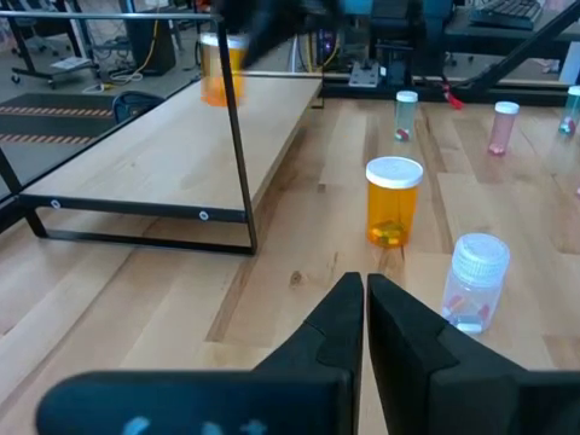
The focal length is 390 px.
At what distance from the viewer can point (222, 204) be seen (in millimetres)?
314

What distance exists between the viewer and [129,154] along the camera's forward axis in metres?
0.397

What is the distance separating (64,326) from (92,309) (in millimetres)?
18

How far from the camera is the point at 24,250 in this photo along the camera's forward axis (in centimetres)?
32.7

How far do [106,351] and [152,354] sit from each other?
1.14 inches

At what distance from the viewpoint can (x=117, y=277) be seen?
0.973 ft

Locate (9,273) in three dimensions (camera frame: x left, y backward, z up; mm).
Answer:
(206, -308, -42)

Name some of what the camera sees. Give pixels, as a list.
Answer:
- shelf (122, 134)

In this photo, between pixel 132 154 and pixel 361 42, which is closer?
pixel 132 154

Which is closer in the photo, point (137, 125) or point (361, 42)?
point (137, 125)

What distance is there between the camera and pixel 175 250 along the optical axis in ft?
1.043

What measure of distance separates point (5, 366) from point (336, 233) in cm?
23.0

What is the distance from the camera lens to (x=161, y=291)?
0.282m

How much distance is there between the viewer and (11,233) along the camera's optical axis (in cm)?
34.7

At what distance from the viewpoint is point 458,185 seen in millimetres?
372

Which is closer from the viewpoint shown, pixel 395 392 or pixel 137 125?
pixel 395 392

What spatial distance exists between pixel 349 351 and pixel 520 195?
357 millimetres

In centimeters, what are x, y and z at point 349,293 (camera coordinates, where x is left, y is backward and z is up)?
(-1.4, -9.0, -1.8)
